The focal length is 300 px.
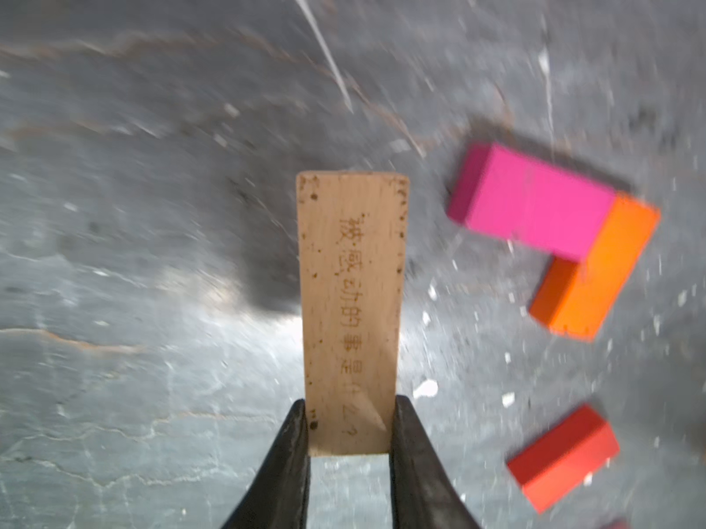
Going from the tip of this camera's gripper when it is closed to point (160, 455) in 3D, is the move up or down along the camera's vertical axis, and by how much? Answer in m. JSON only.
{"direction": "down", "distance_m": 0.032}

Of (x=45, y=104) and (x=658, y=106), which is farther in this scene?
(x=658, y=106)

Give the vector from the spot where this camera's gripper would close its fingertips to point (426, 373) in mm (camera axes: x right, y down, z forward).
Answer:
(36, 3, 50)

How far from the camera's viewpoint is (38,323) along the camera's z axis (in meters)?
0.105

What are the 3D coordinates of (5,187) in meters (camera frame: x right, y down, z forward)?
(-0.107, -0.022, 0.089)

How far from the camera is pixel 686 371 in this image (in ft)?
0.634

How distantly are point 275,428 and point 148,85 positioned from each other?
0.448 feet

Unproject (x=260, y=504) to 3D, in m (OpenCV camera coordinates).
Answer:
(-0.018, 0.043, 0.059)

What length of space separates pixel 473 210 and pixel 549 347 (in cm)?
10.1

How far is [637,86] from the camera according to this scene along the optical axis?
0.394 feet

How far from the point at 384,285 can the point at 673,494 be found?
34.6cm

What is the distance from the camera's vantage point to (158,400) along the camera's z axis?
12.4cm

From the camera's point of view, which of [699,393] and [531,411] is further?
[699,393]

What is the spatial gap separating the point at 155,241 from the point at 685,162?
0.231m

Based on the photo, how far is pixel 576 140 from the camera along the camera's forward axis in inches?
4.83

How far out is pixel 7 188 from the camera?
0.294 ft

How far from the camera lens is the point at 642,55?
11.6 cm

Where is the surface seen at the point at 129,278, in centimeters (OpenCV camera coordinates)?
(-8.0, 0.4, 10.6)

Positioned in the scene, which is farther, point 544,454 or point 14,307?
point 544,454

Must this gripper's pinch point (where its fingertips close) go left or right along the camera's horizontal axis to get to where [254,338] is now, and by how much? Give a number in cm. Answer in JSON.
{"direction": "left", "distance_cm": 4.0}

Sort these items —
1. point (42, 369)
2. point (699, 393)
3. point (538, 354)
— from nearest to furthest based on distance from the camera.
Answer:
1. point (42, 369)
2. point (538, 354)
3. point (699, 393)

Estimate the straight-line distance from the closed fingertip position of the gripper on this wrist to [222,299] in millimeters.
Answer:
63

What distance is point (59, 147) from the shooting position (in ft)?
0.291

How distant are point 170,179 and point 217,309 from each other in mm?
47

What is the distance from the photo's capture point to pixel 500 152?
0.102 meters

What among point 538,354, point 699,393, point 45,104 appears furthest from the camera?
point 699,393

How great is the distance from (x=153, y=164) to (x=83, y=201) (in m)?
0.025
